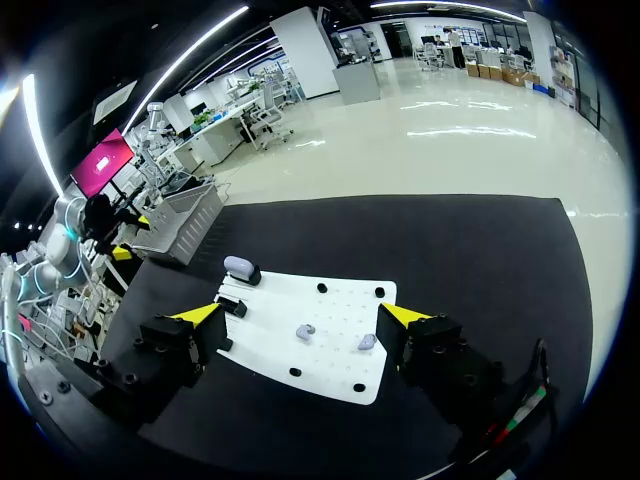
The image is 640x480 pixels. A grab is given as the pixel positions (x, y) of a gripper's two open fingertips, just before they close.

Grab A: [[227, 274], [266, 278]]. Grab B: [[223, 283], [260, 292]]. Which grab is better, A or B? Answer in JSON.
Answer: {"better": "A", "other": "misses"}

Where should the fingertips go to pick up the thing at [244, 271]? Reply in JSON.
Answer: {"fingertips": [[240, 288], [252, 260]]}

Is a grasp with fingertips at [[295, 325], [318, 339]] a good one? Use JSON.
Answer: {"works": true}

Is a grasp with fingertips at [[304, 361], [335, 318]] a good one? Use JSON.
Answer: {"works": false, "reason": "misses"}

